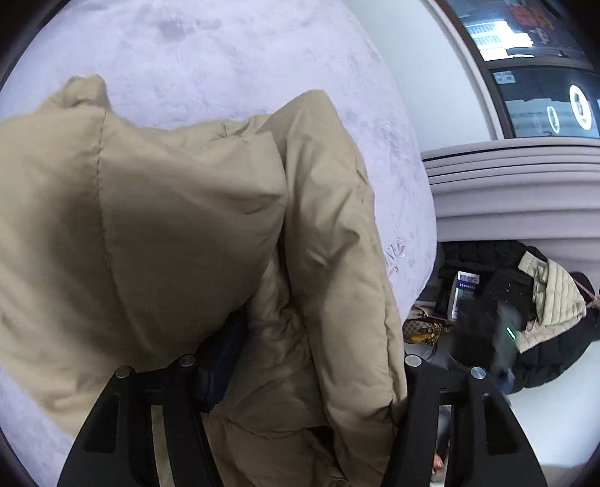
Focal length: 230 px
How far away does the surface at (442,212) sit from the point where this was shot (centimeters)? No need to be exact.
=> Estimated at 103cm.
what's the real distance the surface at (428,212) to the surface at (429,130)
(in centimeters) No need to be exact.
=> Roughly 53cm.
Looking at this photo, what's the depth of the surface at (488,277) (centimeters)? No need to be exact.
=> 84cm from the camera.
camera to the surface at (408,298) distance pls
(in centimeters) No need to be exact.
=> Looks like 51cm.
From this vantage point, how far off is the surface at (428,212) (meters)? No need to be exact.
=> Roughly 0.64m.
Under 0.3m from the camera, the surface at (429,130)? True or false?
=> False
